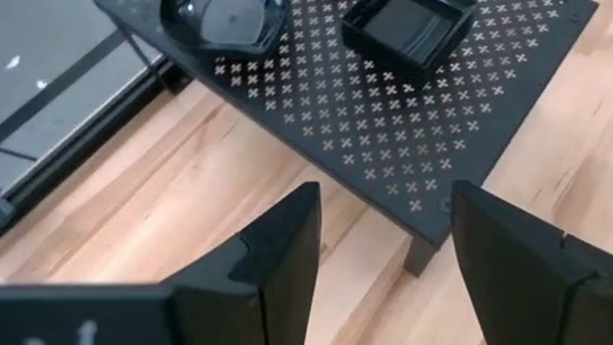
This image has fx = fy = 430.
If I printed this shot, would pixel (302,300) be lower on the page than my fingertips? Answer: Yep.
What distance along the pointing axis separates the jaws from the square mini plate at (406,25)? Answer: The along-axis distance from the fingertips to the square mini plate at (406,25) works out to 18.0 centimetres.
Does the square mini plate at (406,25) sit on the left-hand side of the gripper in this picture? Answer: nope
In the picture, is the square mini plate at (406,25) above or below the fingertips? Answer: The square mini plate at (406,25) appears above the fingertips in the picture.
